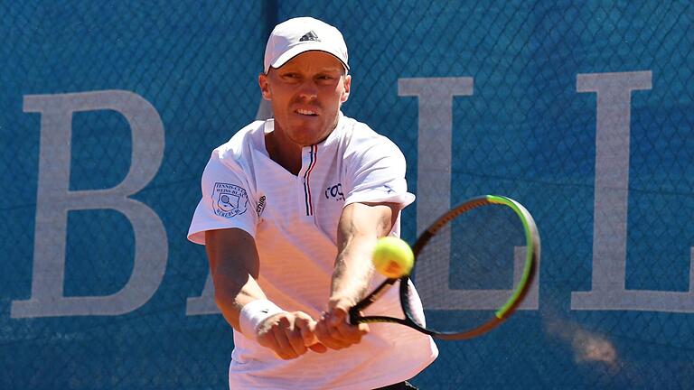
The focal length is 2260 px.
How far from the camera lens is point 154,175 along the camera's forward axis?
11305 millimetres

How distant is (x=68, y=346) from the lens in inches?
443

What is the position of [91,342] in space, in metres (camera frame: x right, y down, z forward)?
(-1.27, 0.73, 11.20)

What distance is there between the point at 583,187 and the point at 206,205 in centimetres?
448

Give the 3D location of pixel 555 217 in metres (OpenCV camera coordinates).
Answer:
(0.96, 0.10, 10.37)

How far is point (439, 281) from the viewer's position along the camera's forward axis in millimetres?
10148

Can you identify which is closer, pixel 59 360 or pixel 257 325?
pixel 257 325

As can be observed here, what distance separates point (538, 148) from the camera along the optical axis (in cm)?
1050

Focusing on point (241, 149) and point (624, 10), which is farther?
point (624, 10)

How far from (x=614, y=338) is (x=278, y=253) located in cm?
426

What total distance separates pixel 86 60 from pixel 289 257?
18.4ft

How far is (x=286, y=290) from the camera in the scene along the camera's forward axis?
20.4 ft

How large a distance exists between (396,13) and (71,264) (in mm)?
2090

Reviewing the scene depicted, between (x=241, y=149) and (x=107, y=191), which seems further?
(x=107, y=191)

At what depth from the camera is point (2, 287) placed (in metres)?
11.5

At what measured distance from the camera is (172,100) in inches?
447

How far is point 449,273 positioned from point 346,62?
4.08 meters

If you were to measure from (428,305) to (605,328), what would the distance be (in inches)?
31.8

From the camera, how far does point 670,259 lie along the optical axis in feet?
33.3

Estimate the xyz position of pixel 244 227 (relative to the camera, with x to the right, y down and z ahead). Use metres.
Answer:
(-0.27, 0.09, 5.97)

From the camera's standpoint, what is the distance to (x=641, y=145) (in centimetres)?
1039
